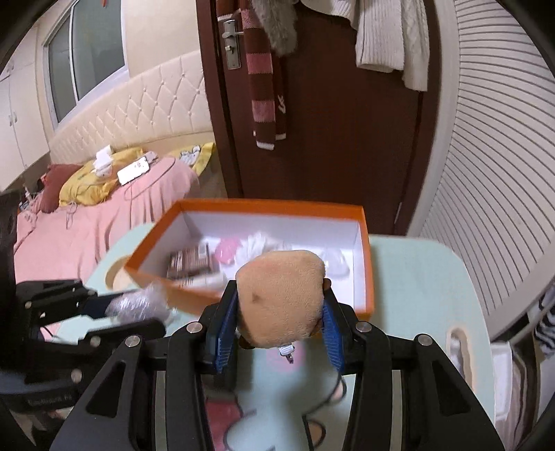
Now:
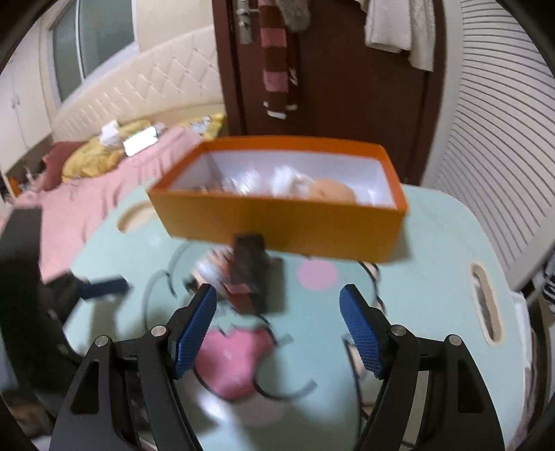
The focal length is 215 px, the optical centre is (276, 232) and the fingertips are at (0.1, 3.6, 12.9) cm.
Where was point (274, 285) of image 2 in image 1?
[245, 364]
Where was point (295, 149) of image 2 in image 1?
[270, 212]
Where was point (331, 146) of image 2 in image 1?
[307, 210]
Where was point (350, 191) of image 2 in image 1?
[321, 267]
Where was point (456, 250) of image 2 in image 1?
[437, 314]
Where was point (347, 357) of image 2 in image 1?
[305, 430]
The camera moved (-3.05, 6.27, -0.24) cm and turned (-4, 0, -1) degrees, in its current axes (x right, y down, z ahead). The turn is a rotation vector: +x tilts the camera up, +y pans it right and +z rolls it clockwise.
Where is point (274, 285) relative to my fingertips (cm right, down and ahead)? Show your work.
In image 1: (245, 364)
Lens distortion: too large to triangulate
Depth by eye ≈ 18.1 cm
Right of the camera = (x - centre x) · depth / focal length = (274 - 276) · 18.1 / 215 = -0.2 cm
Down from the camera = (y - centre y) · depth / focal length = (285 - 232) · 18.1 / 215 = 4.5 cm
From the fingertips = (right, down, depth) - fingertips = (-0.2, 4.5, 18.1) - (0.1, 3.6, 12.9) = (-0.3, 0.9, 5.2) cm
Between the fingers? no
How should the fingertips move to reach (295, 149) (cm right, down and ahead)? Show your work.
In image 1: (270, 212)
Lens distortion: too large to triangulate
Depth by eye ≈ 24.8 cm
Right of the camera ≈ 2.3 cm
Down from the camera ≈ -10.2 cm
From the fingertips = (right, down, depth) - fingertips = (2.3, -10.2, 24.8) - (0.1, 3.6, 12.9) = (2.2, -13.8, 11.9) cm
Between the fingers? no
